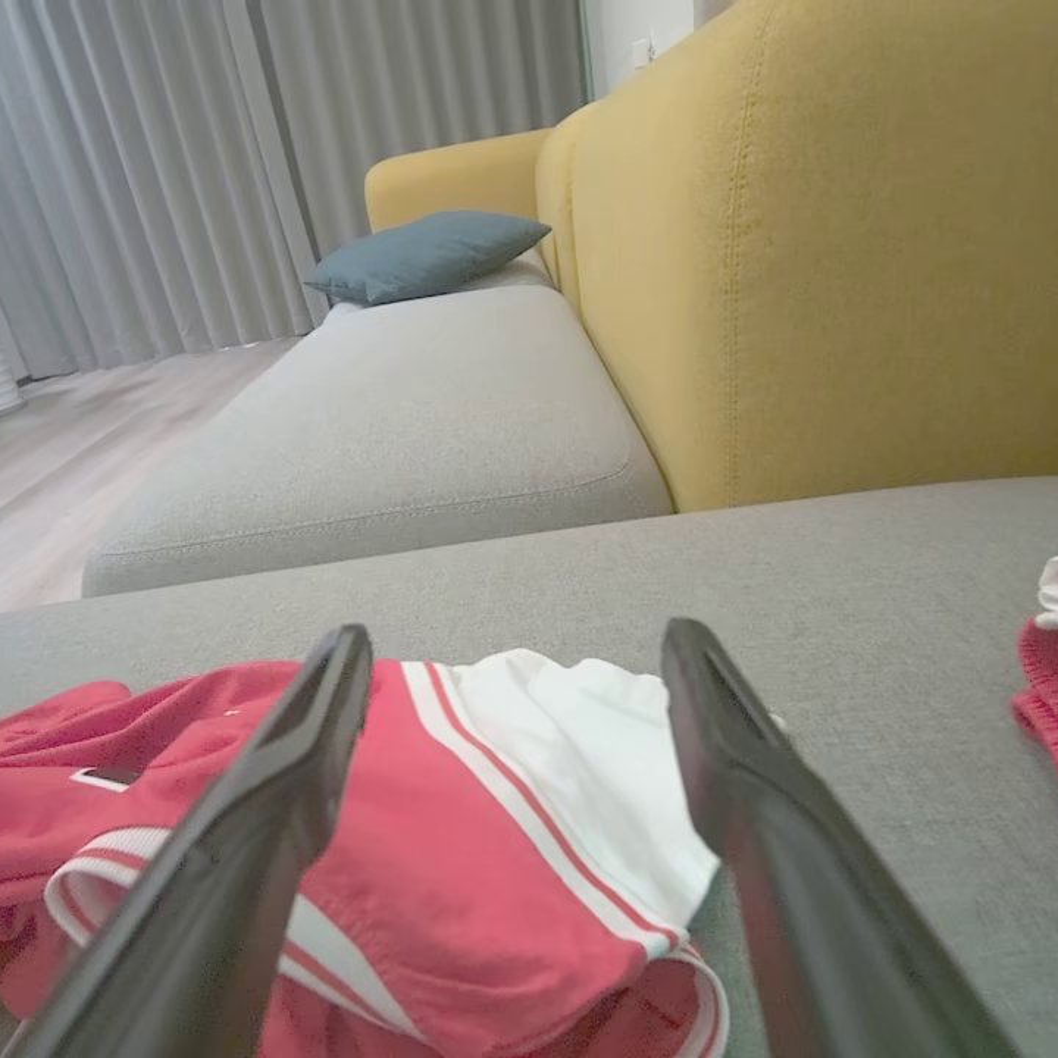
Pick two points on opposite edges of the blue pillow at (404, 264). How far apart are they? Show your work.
Physical size ≈ 52.8 cm
Edges: (324, 292), (533, 220)
Apparent size = √((533 - 324)² + (292 - 220)²) = 221 px
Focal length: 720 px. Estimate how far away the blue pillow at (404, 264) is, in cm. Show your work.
Distance = focal length · physical size / apparent size = 720 · 52.8 / 221 = 172.0 cm
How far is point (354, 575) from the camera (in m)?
0.446
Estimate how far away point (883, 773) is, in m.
0.244
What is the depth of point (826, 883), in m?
0.067
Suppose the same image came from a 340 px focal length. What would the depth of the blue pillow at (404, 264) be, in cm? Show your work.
Distance = focal length · physical size / apparent size = 340 · 52.8 / 221 = 81.2 cm
